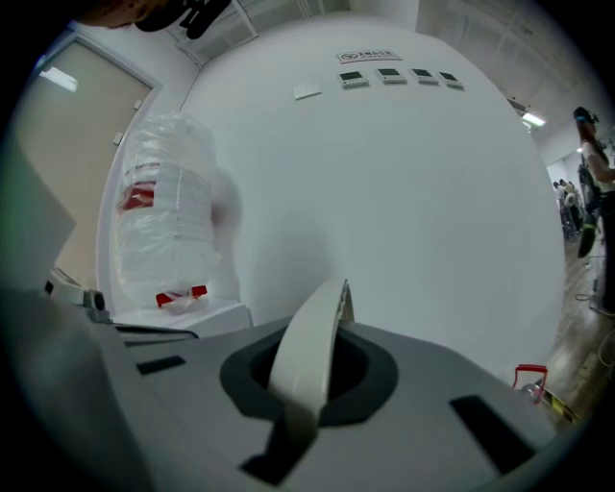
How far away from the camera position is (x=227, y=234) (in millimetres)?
371

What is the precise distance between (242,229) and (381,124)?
0.450 meters

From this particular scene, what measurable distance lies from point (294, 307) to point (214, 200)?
1.288 ft

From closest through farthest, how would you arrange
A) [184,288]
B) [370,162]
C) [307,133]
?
1. [184,288]
2. [370,162]
3. [307,133]

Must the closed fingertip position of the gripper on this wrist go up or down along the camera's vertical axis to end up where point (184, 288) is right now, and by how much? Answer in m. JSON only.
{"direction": "down", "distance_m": 0.027}

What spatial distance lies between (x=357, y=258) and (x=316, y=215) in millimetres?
127

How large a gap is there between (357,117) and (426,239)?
1.135 feet

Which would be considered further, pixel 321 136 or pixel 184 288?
pixel 321 136

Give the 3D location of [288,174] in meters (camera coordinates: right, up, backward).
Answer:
(-0.055, 0.176, -0.335)

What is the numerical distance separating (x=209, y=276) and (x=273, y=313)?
172 mm

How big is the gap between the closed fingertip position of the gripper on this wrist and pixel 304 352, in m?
0.051

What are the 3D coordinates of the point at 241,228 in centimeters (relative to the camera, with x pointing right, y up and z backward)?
(-18.3, 4.6, -36.0)

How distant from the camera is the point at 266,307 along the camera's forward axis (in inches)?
13.01

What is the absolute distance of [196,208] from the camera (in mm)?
261

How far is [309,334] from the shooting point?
6.3 centimetres

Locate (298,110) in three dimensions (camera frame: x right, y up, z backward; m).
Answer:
(-0.038, 0.402, -0.340)

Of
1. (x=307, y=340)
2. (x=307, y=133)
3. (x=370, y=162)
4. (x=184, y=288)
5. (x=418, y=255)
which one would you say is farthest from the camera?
(x=307, y=133)

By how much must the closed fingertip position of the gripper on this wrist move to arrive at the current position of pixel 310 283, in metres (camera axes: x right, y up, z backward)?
(0.007, -0.031, -0.201)

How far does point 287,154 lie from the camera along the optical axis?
1.112 feet

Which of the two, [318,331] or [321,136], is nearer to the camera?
[318,331]

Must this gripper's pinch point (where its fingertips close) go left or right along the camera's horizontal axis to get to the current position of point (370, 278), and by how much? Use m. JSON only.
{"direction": "right", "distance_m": 0.128}

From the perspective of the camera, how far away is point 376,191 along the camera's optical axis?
11.16 inches

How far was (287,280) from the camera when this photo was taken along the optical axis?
1.052ft

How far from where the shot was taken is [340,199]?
30.2 centimetres

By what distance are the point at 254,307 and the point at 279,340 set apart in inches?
12.83

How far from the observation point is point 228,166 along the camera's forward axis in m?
0.389

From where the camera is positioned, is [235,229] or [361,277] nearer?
[361,277]
